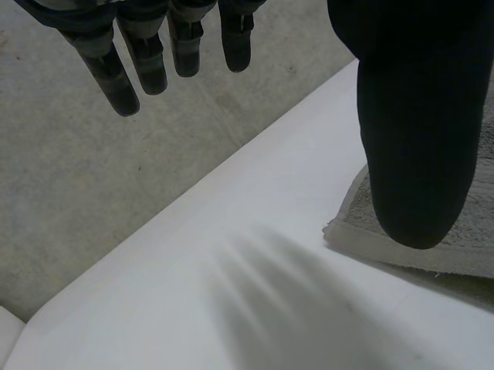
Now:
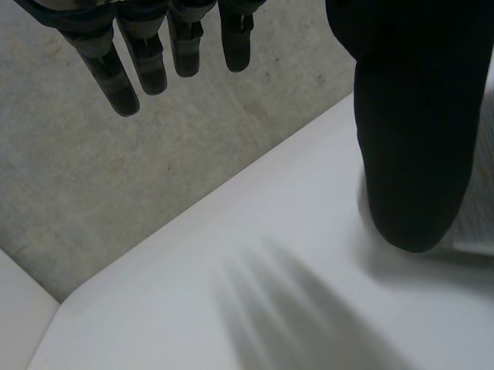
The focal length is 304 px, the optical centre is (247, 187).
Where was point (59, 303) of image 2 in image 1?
[25, 322]
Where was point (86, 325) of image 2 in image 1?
[56, 344]
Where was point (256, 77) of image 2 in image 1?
[227, 69]
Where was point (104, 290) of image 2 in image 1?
[75, 304]
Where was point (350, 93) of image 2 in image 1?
[323, 84]
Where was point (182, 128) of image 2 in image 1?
[151, 124]
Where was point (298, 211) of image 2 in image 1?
[281, 202]
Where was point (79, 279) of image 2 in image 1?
[47, 294]
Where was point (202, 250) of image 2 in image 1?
[181, 251]
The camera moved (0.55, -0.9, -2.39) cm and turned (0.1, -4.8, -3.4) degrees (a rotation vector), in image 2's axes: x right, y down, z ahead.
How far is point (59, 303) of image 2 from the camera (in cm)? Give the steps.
Match in image 1: (25, 322)
Lens distortion: small
Without the rotation = (25, 322) rotated by (-0.1, 4.8, 3.4) degrees = (55, 303)
Shift in x = 55 - 59 = -4 px, too small to triangulate
Depth by eye ≈ 64.6 cm
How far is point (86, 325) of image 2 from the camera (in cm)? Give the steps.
Match in image 1: (56, 344)
Lens distortion: small
Without the rotation = (56, 344) rotated by (-0.1, 4.8, 3.4) degrees = (81, 327)
Shift in x = 81 - 86 = -5 px, too small to triangulate
Depth by eye ≈ 46.4 cm
